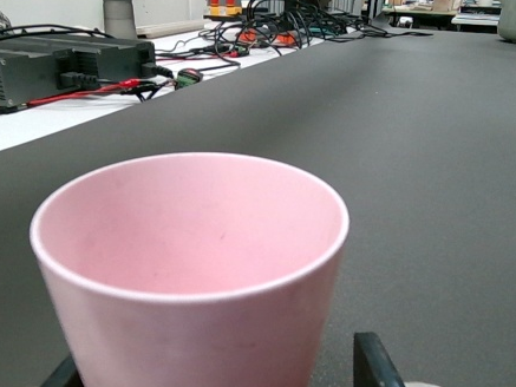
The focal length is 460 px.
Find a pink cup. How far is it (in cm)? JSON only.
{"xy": [189, 266], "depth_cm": 15.2}
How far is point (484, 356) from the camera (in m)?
0.181
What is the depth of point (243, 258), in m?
0.149
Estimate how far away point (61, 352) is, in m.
0.179
